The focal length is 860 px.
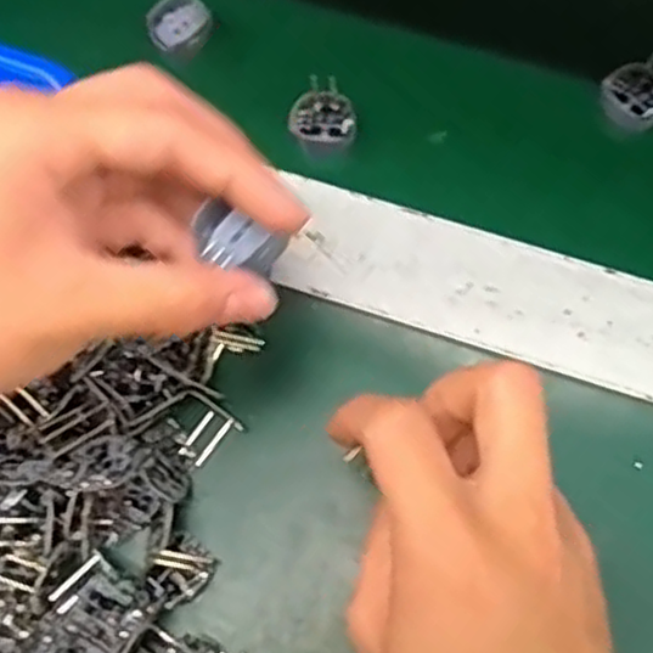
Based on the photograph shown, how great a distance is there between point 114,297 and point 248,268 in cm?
4.1

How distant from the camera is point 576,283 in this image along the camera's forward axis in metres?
0.347

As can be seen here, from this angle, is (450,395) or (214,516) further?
(214,516)

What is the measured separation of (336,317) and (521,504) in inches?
5.40

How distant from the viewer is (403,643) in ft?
0.773

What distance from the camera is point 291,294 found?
351 mm

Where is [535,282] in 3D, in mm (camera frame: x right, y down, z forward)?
(86, -18, 349)

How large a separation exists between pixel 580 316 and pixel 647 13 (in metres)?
0.576

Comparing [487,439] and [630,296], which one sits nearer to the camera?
[487,439]

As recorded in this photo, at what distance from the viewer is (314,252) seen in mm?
361

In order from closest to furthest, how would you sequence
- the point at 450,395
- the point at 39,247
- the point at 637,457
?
the point at 39,247 < the point at 450,395 < the point at 637,457

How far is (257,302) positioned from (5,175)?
7.6 centimetres

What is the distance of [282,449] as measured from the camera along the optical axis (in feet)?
1.130

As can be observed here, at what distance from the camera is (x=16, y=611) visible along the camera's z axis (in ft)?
1.057

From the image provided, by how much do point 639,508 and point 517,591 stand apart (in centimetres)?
12.4

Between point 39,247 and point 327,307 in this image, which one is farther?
point 327,307

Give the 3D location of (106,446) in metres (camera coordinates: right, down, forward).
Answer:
(-0.079, 0.043, 0.319)

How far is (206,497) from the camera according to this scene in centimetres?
33.9

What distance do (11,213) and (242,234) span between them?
6.8 cm

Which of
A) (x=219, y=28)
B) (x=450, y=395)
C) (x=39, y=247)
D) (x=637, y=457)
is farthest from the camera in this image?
(x=219, y=28)

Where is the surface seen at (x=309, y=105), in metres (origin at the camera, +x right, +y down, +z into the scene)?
(-0.007, -0.100, 0.387)

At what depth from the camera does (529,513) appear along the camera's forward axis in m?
0.233

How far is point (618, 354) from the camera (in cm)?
33.5
